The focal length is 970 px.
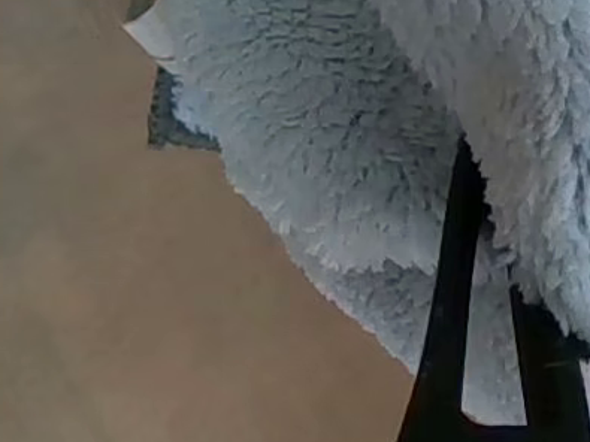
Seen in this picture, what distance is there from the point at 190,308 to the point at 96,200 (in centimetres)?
5.3

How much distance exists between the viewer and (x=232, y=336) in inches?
13.99

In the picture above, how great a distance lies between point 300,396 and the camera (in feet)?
1.239

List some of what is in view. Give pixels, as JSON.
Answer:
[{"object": "cloth", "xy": [572, 14]}]

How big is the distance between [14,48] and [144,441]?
0.482 ft

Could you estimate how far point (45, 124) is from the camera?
299mm

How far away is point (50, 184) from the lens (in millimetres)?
307

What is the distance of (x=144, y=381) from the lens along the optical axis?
1.145 ft

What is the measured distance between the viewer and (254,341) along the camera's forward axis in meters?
0.359

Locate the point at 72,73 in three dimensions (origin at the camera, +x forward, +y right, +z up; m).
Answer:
(0.296, -0.062, 0.043)

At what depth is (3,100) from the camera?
0.961ft

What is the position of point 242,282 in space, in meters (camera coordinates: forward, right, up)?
(0.348, -0.016, -0.021)

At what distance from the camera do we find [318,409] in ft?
1.255
